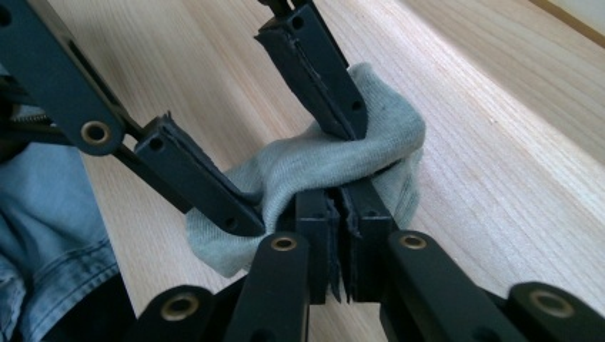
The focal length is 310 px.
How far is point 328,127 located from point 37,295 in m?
0.19

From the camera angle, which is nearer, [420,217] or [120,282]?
[420,217]

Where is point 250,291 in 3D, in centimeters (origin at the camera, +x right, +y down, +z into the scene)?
(-0.7, 1.8, 4.6)

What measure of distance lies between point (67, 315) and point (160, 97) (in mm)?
133

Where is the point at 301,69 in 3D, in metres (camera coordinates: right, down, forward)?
(0.000, -0.026, 0.078)

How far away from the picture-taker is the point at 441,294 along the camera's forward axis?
0.04 meters

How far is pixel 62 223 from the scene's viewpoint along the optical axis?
0.687 ft

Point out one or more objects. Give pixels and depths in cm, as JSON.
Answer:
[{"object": "cloth", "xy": [388, 136], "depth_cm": 8.0}]

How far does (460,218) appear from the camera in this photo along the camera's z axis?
4.50 inches

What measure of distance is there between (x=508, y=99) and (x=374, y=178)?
0.290ft

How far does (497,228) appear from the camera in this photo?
0.364ft

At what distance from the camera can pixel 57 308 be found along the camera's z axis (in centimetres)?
17.0

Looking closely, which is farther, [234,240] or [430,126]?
[430,126]

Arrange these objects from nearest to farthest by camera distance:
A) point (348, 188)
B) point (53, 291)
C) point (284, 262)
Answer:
point (284, 262) → point (348, 188) → point (53, 291)

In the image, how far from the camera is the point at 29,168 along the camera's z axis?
0.22 metres

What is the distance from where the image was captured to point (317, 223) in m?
0.06

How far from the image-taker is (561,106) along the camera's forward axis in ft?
0.41

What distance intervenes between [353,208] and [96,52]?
0.19m
